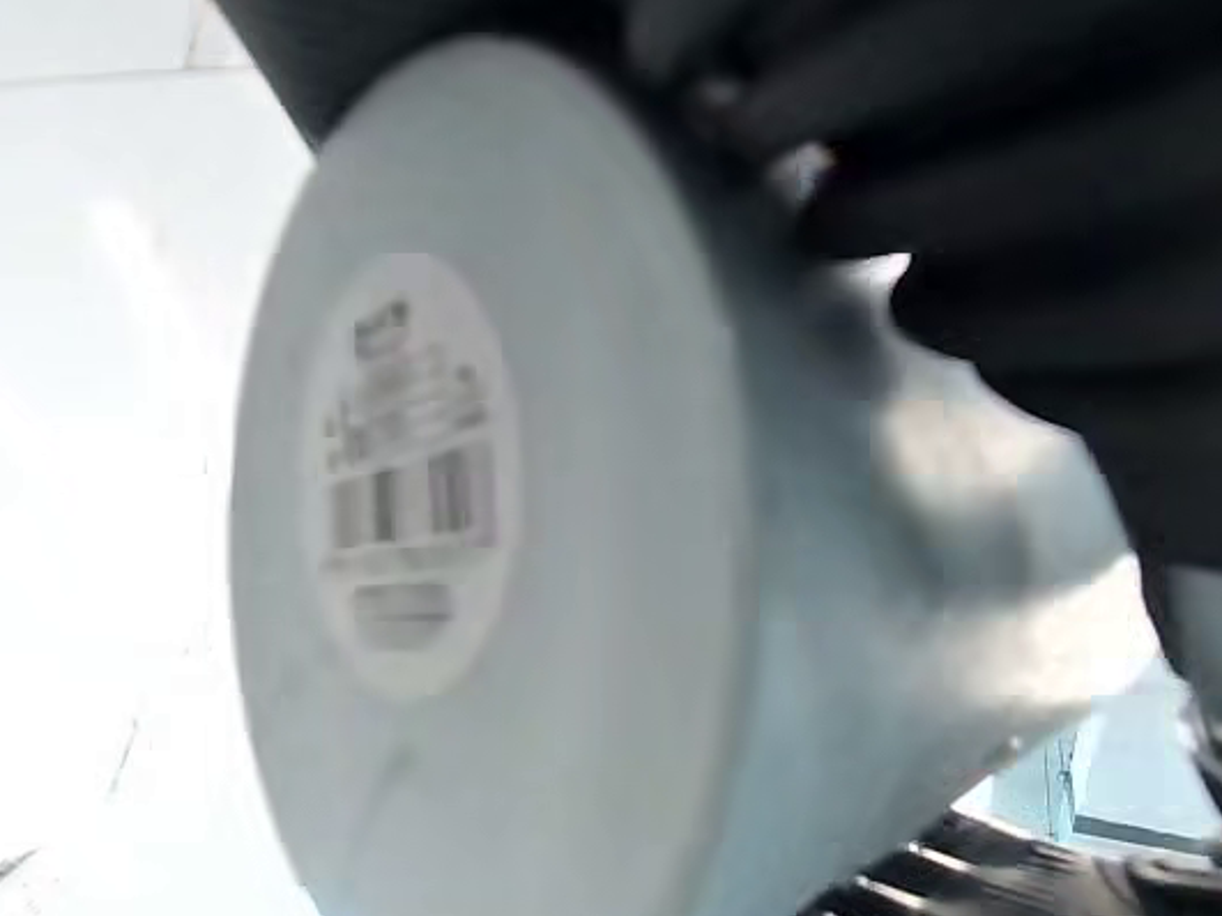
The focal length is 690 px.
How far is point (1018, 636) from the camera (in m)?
0.090
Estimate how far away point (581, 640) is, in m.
0.069
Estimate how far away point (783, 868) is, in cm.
7.3
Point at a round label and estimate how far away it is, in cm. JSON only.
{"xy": [410, 472], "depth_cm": 8.5}
